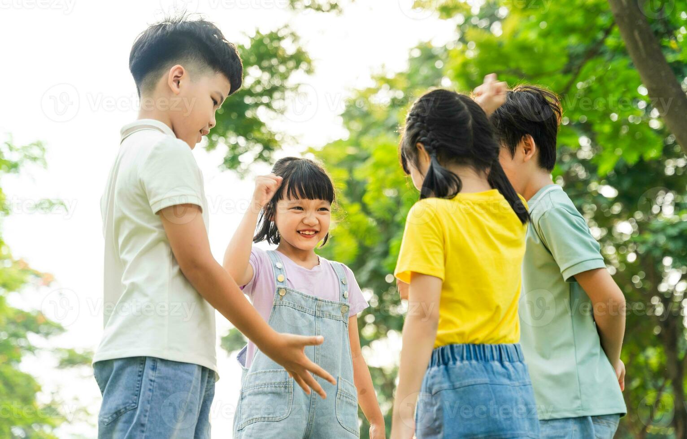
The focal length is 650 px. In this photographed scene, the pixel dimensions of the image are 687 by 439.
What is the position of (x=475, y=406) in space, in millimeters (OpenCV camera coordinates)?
(372, 527, 1830)

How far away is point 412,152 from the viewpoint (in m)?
2.15

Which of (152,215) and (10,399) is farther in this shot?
(10,399)

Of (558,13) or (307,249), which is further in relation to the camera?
(558,13)

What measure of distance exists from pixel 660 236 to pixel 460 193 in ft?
25.9

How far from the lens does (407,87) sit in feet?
41.1

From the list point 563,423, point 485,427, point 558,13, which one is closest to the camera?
point 485,427

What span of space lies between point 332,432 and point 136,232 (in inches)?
46.3

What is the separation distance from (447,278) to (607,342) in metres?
0.81

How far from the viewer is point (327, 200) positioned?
9.83 ft

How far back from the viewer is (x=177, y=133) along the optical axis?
214cm

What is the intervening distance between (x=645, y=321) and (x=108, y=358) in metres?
11.3

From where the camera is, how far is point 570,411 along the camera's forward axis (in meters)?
2.18

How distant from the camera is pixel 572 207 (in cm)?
238

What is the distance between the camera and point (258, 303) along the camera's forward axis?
2.70m

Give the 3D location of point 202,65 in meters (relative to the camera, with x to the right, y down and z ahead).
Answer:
(-0.49, -0.54, 2.25)

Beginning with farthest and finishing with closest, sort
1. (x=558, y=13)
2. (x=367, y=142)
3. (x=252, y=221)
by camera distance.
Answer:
(x=367, y=142) > (x=558, y=13) > (x=252, y=221)

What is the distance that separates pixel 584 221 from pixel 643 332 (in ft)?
33.5

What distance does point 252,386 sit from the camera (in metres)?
2.53

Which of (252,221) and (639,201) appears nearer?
(252,221)

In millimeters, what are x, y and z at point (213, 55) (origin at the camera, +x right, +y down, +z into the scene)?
(-456, -576, 2277)

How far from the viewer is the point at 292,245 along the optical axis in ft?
9.58

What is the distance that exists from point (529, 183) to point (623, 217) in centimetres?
898
